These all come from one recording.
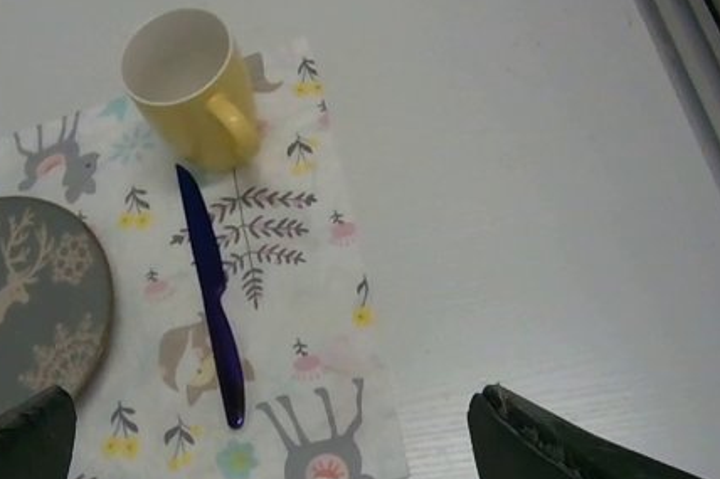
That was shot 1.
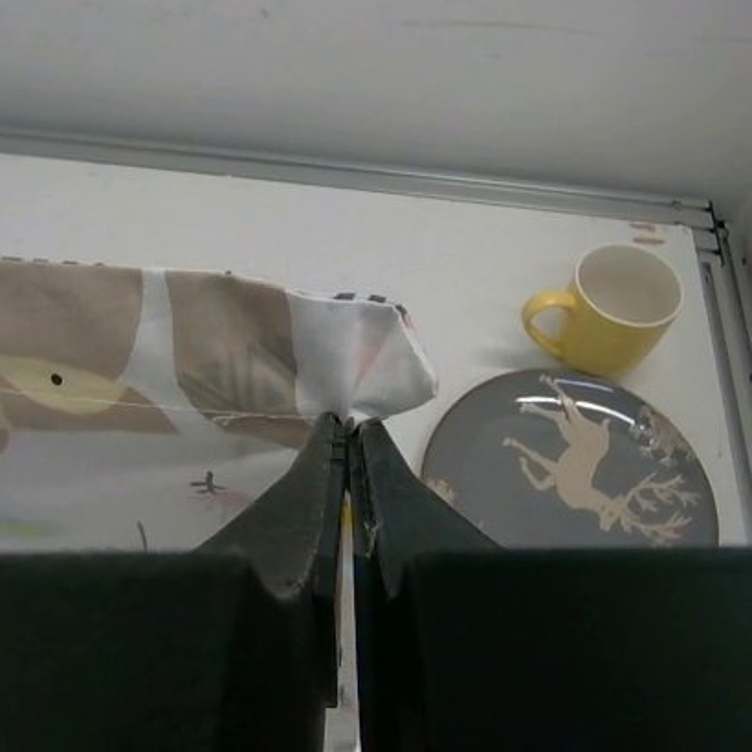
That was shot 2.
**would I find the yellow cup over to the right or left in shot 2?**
right

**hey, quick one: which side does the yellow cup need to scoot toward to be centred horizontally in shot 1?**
right

